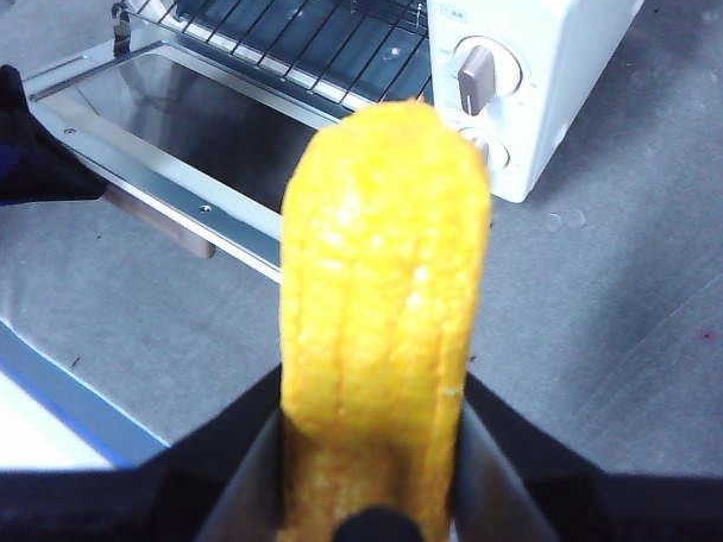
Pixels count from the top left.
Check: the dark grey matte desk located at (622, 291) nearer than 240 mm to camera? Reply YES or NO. NO
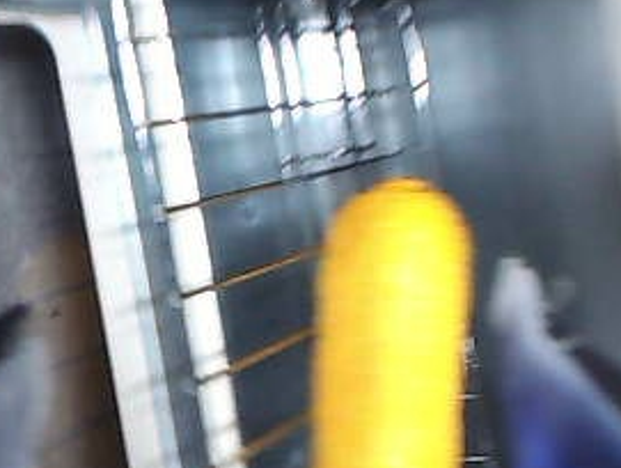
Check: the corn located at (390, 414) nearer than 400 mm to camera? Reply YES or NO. YES
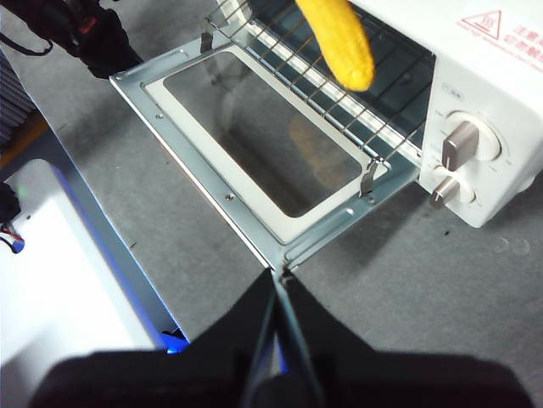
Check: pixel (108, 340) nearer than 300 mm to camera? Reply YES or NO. NO
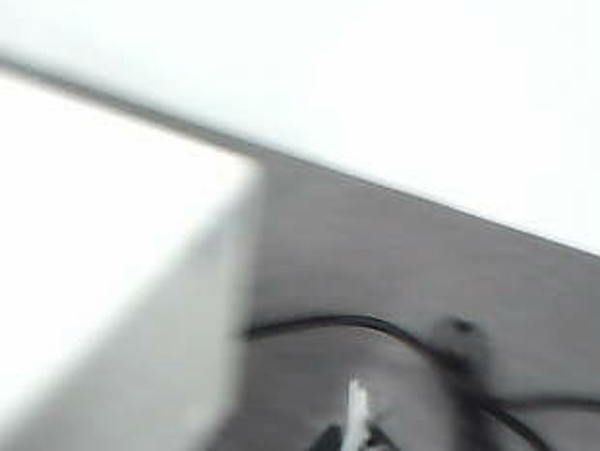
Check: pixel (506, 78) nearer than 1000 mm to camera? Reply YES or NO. YES
